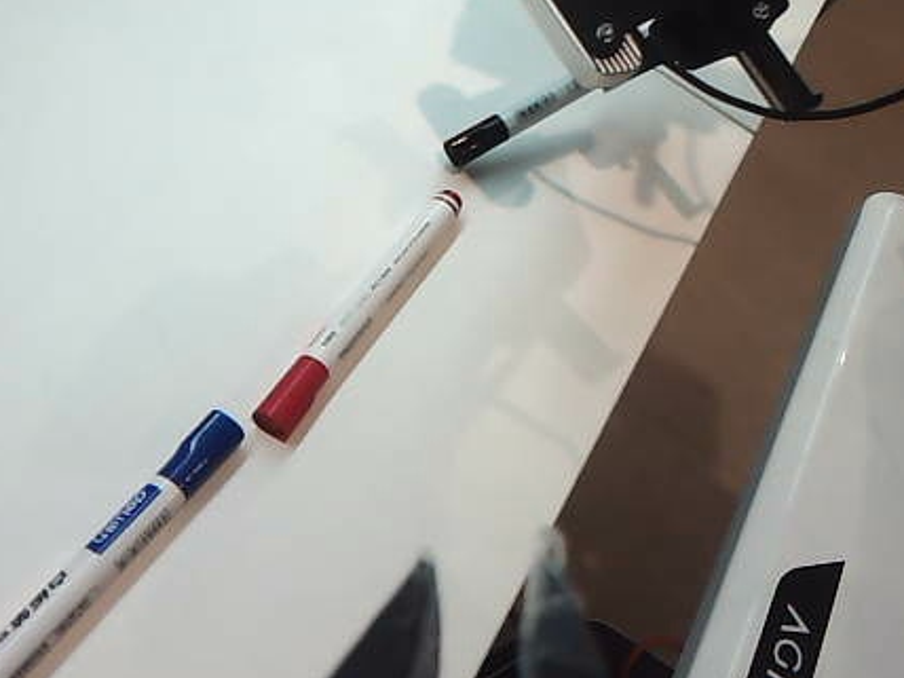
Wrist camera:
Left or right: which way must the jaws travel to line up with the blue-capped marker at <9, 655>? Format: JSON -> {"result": "left"}
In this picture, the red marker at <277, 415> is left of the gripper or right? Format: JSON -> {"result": "left"}
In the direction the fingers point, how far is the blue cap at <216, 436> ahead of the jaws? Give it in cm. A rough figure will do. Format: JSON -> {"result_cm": 21}
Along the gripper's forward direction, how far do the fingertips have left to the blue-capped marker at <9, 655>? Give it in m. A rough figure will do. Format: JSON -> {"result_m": 0.13}
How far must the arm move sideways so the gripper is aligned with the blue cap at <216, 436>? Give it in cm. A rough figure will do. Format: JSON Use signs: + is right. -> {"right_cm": -13}
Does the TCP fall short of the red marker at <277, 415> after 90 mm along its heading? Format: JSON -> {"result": true}
